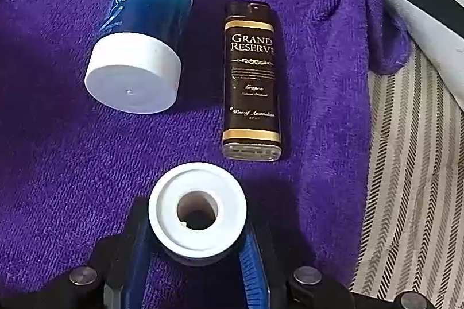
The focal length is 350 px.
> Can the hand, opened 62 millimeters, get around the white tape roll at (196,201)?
Yes
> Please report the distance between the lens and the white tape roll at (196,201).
4.2 inches
